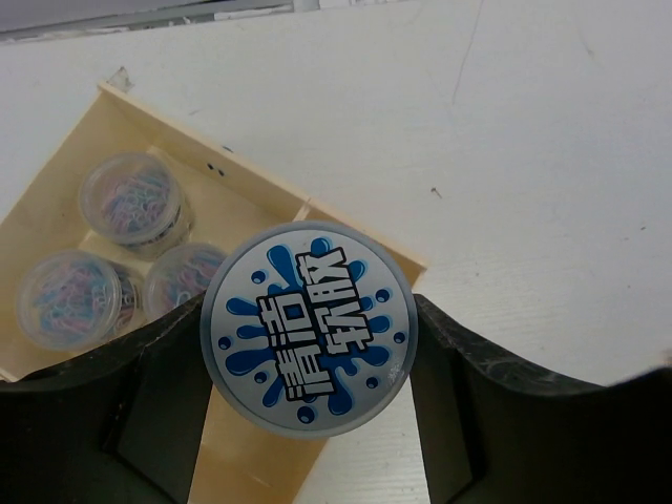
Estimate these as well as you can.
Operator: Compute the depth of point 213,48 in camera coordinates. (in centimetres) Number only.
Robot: 33.5
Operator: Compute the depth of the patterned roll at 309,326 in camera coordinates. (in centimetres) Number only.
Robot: 11.8
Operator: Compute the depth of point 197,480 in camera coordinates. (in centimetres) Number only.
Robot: 23.1
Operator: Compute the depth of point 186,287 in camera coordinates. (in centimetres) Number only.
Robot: 23.9
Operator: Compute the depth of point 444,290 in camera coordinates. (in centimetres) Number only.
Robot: 29.0
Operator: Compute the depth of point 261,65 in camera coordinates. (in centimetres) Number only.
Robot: 33.0
